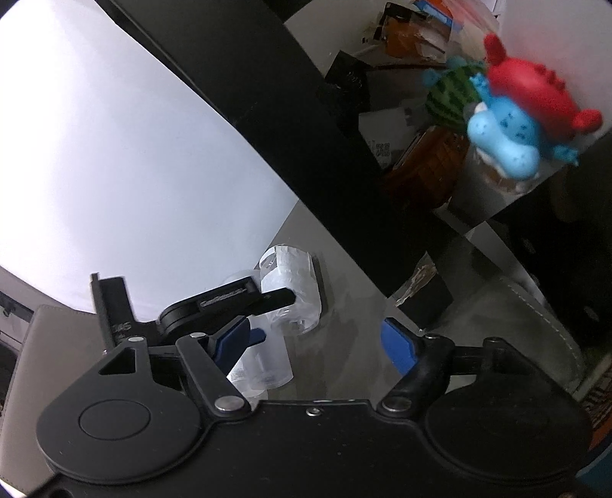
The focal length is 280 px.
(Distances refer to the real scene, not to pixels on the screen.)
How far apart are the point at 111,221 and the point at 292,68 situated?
0.444 meters

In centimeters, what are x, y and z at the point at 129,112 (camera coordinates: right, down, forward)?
(-25.8, -20.9, 30.4)

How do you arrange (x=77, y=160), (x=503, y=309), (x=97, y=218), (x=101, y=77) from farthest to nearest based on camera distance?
1. (x=97, y=218)
2. (x=77, y=160)
3. (x=101, y=77)
4. (x=503, y=309)

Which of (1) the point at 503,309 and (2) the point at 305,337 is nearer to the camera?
(1) the point at 503,309

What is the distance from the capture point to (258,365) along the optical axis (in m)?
0.313

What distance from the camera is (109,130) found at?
0.994ft

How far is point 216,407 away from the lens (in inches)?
2.18

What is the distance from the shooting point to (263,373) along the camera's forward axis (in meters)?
0.307

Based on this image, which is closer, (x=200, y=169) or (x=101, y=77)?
(x=101, y=77)

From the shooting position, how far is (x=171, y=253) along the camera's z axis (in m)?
0.470

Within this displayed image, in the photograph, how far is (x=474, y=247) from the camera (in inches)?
9.34

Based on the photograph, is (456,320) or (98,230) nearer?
(456,320)

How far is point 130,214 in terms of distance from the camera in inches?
15.60

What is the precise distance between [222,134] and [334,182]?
0.355 meters

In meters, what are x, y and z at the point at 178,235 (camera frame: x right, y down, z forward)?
(-0.233, -0.043, 0.457)

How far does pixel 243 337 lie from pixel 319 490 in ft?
0.281

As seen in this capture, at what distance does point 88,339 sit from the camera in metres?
0.357

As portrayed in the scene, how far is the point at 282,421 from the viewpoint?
0.176 ft

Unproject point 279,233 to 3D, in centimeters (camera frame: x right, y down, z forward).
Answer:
(-5.7, -4.8, 49.6)

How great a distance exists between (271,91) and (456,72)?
0.302ft

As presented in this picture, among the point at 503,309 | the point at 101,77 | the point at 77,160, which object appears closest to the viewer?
the point at 503,309

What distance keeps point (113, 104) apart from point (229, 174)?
22.5cm

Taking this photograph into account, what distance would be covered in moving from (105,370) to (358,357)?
24.6 centimetres
